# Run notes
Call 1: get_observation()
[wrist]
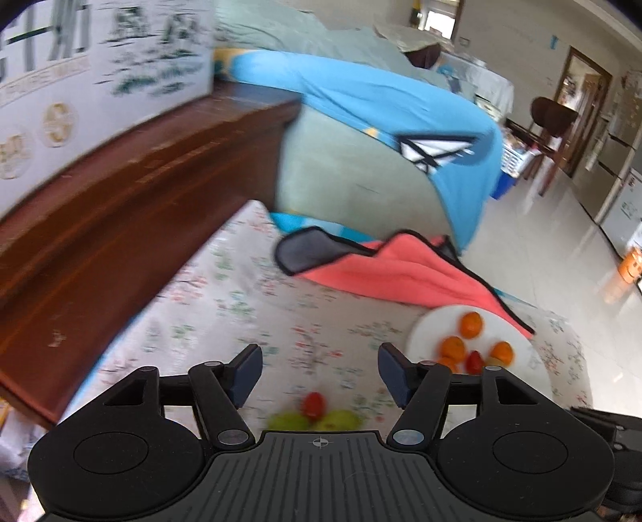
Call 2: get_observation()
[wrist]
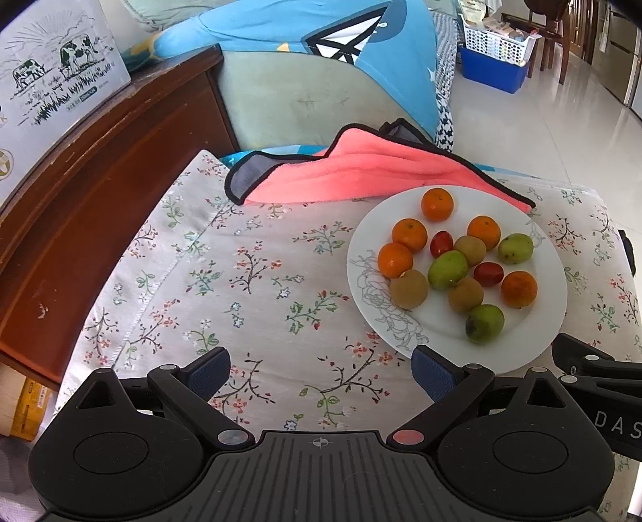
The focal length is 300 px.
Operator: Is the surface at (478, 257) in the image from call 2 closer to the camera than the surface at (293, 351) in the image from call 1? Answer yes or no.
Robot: Yes
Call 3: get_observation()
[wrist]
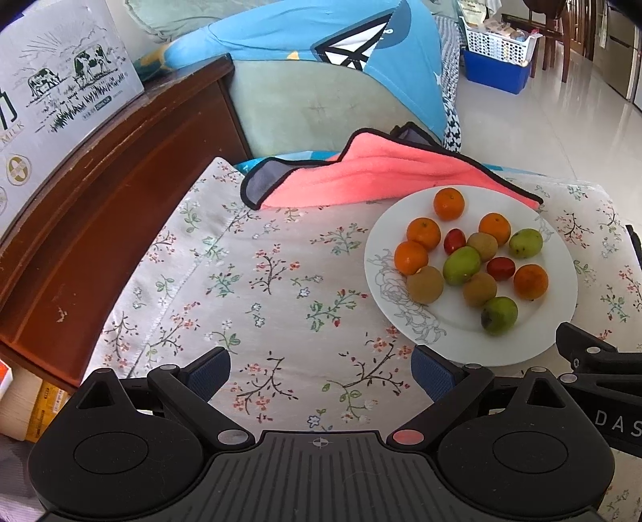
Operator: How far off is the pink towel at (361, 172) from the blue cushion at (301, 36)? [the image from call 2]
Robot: ~0.199 m
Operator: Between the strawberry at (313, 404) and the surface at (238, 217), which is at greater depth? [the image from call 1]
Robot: The surface at (238, 217)
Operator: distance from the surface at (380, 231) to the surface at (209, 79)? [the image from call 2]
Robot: ~0.347 m
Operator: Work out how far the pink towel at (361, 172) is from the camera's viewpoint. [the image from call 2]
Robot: ~0.320 m
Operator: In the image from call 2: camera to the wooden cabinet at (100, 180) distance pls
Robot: ~0.247 m
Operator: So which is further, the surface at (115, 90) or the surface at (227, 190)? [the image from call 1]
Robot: The surface at (227, 190)
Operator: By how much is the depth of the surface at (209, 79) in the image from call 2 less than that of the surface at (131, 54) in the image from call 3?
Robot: 0.097 m
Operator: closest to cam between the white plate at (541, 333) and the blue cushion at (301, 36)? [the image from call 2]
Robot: The white plate
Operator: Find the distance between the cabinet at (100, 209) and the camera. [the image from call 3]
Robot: ~0.251 m
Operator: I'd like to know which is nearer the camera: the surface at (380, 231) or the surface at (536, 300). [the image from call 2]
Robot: The surface at (536, 300)
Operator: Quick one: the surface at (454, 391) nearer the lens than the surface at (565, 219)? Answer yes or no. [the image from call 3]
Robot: Yes
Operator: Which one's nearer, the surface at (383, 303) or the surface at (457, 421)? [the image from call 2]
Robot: The surface at (457, 421)
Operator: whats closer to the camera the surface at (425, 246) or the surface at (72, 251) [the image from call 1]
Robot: The surface at (72, 251)
